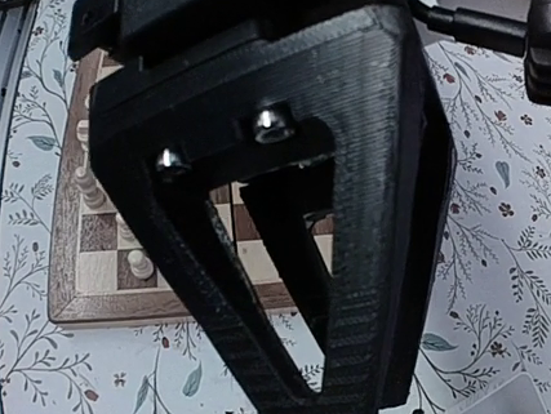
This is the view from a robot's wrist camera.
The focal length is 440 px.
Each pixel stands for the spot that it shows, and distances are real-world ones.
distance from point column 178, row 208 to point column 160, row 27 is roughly 3.4 cm
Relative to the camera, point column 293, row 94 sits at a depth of 6.7 cm.
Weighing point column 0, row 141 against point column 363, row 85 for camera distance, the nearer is point column 363, row 85.
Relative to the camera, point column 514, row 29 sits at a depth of 8.3 cm.
